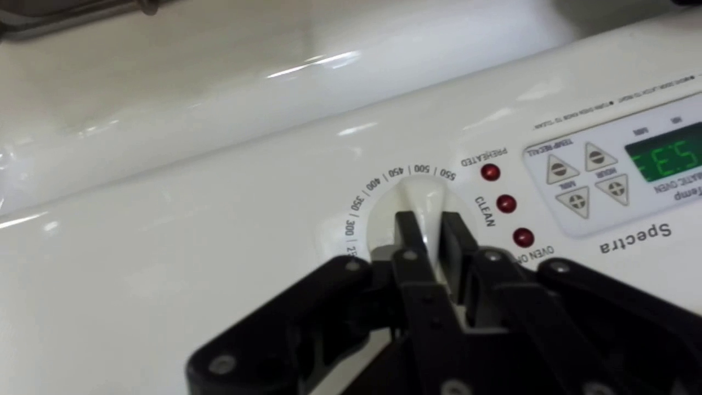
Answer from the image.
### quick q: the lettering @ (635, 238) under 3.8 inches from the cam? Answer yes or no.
no

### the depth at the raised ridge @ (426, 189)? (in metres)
about 0.193 metres

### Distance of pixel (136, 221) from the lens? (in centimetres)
about 20.7 centimetres

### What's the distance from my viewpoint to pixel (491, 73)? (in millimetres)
about 226 millimetres

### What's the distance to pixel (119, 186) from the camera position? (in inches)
about 8.5 inches

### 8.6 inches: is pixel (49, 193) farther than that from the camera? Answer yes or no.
yes

